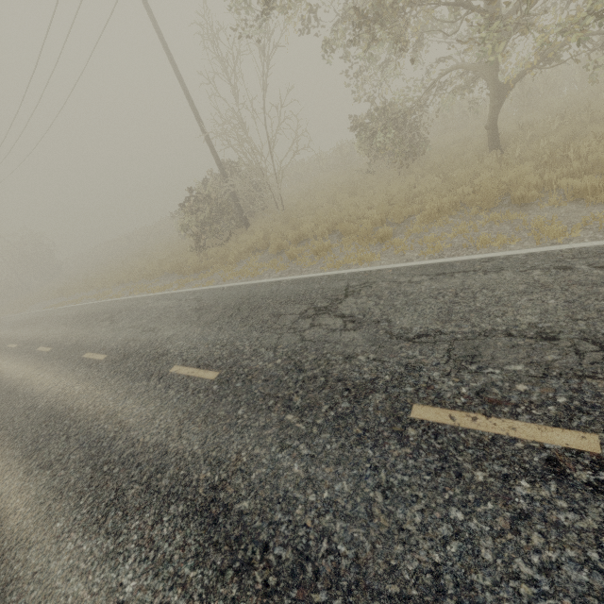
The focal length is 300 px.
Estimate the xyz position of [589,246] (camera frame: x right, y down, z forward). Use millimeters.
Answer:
(4386, -843, 4609)

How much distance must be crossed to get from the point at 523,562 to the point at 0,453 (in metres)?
9.16

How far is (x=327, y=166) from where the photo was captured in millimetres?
22641

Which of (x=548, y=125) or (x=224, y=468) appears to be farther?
(x=548, y=125)

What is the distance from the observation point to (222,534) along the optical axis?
3.09 metres

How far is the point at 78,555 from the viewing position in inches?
142

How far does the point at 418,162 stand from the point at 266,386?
12.5 metres

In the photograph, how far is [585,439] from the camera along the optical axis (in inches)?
98.9

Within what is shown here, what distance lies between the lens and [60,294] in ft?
80.7

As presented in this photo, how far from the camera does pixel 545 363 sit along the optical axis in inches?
126

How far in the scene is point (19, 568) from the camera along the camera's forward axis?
3818 mm

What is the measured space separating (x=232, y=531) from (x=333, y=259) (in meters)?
6.76

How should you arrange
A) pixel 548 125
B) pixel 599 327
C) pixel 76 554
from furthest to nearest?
pixel 548 125, pixel 76 554, pixel 599 327

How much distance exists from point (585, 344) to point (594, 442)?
119 centimetres

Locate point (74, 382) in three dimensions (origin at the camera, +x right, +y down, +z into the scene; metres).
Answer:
(-5.94, 2.10, 7.87)

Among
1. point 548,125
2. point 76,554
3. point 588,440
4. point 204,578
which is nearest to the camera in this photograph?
point 588,440

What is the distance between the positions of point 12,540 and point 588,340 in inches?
307

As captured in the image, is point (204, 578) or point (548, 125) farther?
point (548, 125)

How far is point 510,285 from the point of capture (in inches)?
177

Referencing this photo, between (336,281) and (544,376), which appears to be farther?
(336,281)

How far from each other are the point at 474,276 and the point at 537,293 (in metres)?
1.04

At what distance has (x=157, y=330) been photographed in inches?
340
